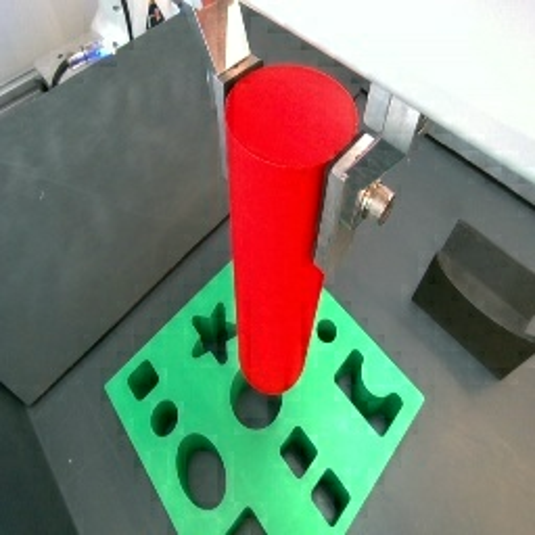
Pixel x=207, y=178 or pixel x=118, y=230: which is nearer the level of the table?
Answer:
Pixel x=207, y=178.
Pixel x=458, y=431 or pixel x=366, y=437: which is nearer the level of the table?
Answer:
Pixel x=458, y=431.
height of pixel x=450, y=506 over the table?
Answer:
0.000 m.
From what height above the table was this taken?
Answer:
0.376 m.
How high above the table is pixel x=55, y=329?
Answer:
0.038 m.
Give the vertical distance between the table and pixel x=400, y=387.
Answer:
0.049 m.
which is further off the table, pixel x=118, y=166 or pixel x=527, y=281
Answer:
Pixel x=118, y=166.
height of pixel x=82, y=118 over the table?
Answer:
0.143 m.
